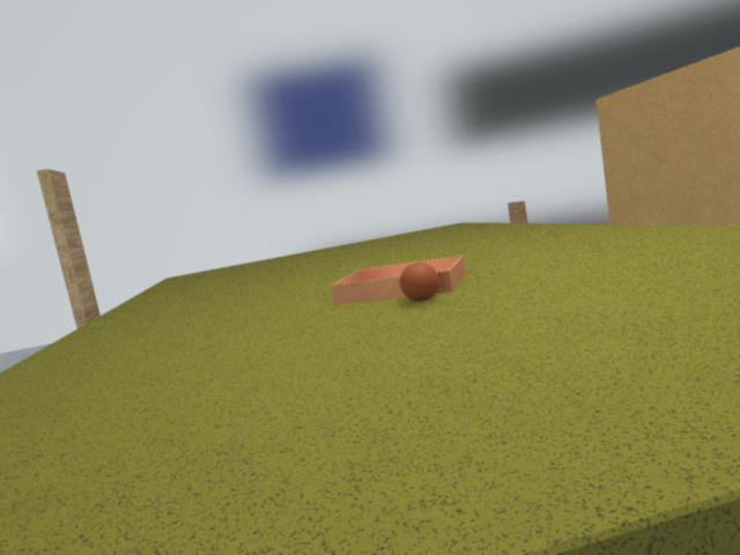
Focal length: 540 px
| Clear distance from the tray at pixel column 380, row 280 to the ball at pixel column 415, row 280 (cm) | 1.2cm |
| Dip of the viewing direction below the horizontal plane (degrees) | 8° |
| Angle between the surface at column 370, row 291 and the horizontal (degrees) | 90° |
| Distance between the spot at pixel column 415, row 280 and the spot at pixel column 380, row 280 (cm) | 8.6cm |
